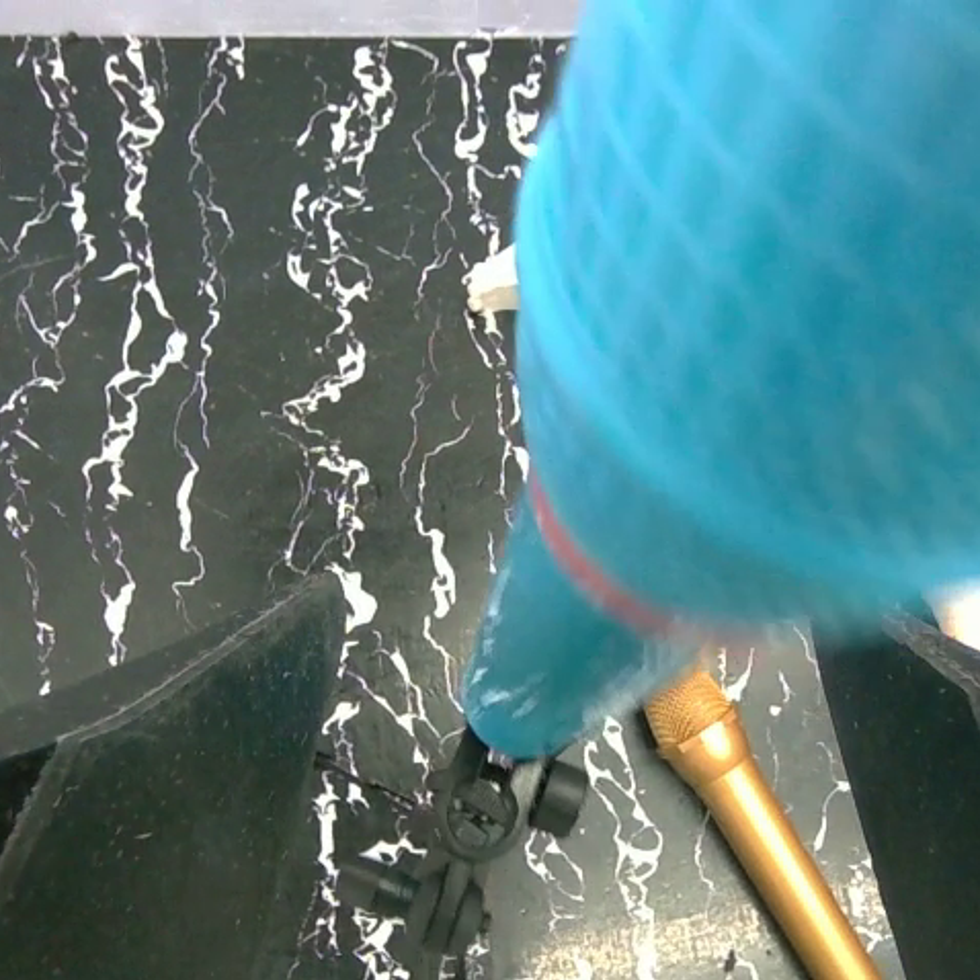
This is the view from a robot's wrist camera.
What's the camera depth reading for the gold microphone?
A. 81.5cm B. 42.2cm
B.
what's the side-to-side gap from the fingers to the gold microphone
A. left by 5.8cm B. right by 5.8cm
B.
